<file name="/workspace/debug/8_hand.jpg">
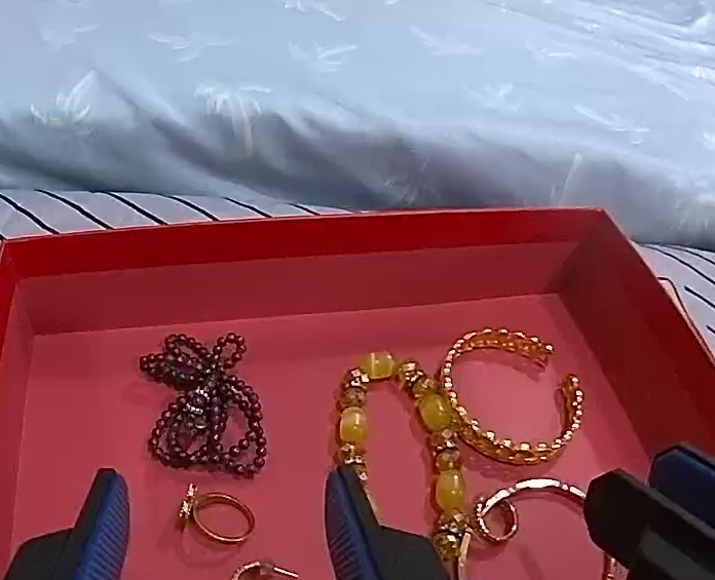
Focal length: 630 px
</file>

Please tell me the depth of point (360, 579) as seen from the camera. 9.0 cm
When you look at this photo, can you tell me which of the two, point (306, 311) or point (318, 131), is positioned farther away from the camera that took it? Point (318, 131)
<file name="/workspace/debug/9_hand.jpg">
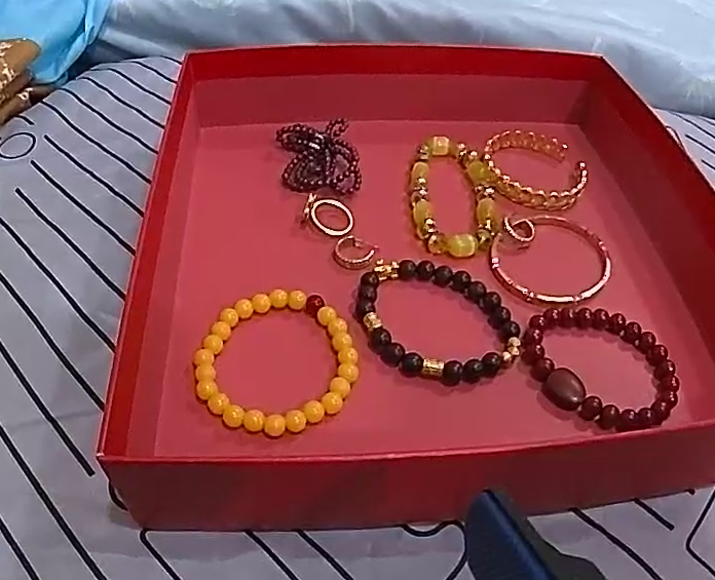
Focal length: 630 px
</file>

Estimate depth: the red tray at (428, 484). 16.7 cm
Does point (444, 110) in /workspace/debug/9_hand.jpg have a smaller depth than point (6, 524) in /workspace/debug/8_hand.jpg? No
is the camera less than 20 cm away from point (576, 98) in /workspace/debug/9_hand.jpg No
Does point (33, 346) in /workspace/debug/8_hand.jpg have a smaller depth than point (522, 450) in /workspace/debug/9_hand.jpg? No
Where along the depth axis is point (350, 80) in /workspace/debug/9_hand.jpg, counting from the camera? 33.0 cm
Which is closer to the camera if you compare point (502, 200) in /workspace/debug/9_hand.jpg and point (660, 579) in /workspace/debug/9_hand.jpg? Point (660, 579) in /workspace/debug/9_hand.jpg
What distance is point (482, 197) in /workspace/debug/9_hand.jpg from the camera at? 29.8 cm
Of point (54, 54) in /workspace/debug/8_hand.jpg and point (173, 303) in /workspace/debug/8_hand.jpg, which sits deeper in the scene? Point (54, 54) in /workspace/debug/8_hand.jpg
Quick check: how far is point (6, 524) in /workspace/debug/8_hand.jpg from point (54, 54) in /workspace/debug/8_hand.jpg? 27.2 cm
